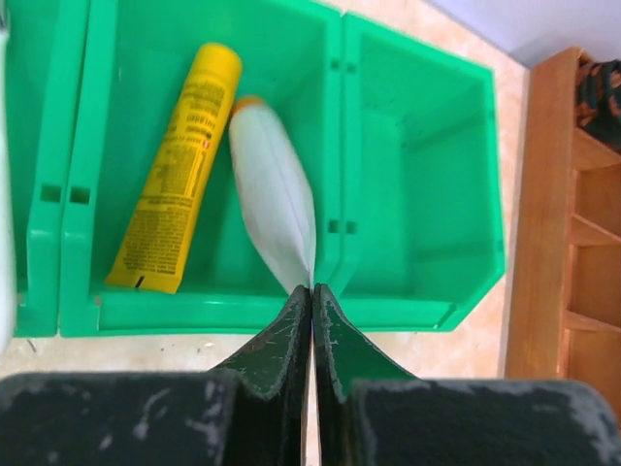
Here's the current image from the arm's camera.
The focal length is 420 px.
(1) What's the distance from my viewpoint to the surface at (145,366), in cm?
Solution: 23.5
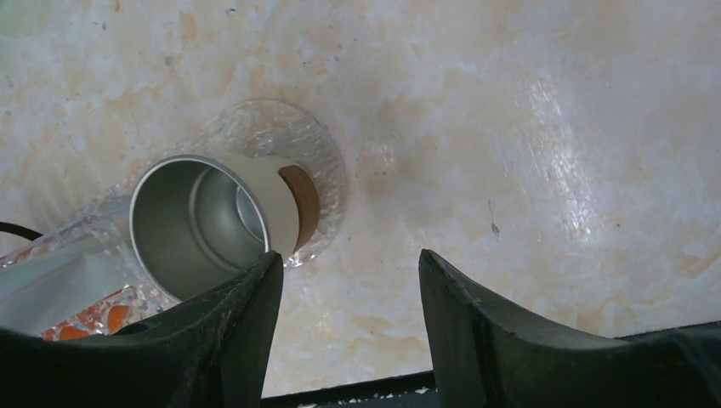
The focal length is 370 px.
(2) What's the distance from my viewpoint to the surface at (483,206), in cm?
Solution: 22.1
